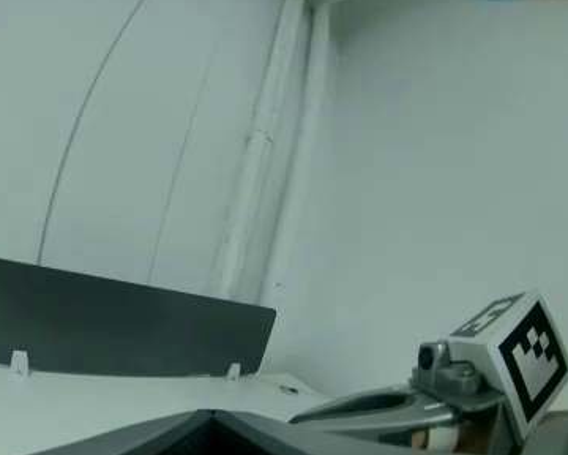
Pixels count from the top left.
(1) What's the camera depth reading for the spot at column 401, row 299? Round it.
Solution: About 75 cm.
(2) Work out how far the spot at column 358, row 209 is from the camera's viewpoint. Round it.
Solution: 95 cm, roughly.
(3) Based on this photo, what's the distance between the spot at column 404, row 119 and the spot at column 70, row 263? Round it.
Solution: I get 125 cm.
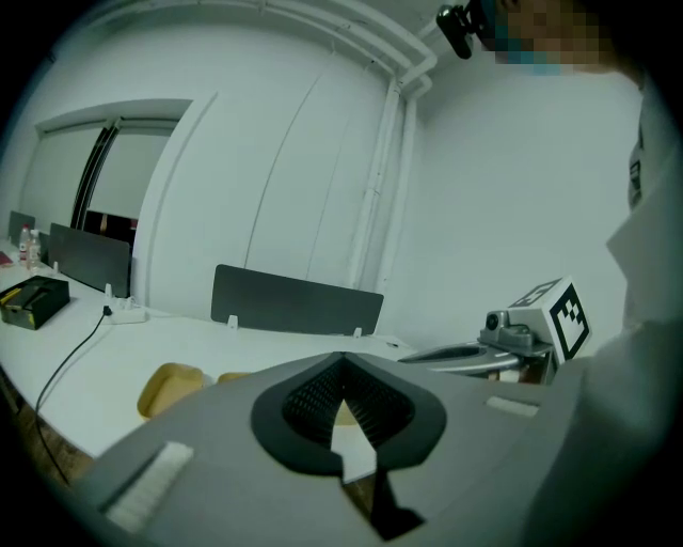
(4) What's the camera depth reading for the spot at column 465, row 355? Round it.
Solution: About 13 cm.
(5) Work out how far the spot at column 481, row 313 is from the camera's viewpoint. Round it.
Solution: 58 cm, roughly.
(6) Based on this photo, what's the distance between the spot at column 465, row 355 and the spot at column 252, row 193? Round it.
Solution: I get 87 cm.
